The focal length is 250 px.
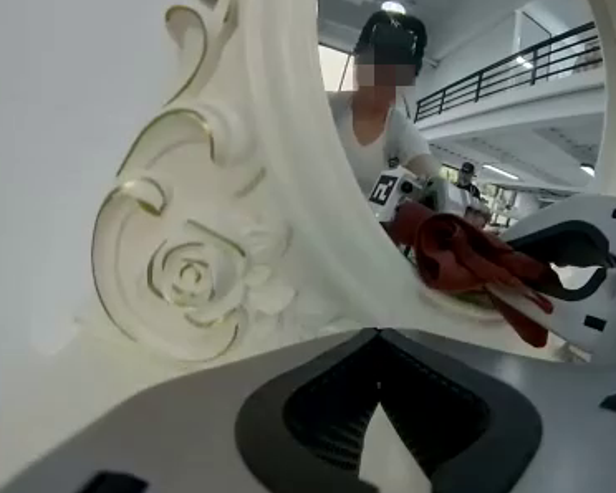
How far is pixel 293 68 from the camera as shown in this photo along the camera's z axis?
0.428 ft

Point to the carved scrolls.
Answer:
(184, 265)

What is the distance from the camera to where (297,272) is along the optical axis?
0.180 meters

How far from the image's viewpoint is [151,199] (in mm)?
161

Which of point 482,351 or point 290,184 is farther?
point 290,184

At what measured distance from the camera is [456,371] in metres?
0.065

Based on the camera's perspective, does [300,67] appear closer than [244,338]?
Yes

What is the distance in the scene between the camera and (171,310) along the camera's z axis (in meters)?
0.186

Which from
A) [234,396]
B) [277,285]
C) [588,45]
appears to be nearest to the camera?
[234,396]

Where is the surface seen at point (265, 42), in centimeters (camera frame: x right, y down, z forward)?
(-3.2, -12.0, 12.4)

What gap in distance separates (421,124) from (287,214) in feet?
21.192

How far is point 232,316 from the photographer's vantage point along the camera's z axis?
0.617 feet

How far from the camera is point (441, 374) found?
0.215 feet

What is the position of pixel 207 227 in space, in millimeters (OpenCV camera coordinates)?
(-66, -11, 167)

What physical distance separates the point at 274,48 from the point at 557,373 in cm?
20.0

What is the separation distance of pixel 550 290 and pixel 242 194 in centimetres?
20.5

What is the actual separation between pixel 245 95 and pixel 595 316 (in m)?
0.247

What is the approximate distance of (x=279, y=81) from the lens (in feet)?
0.437
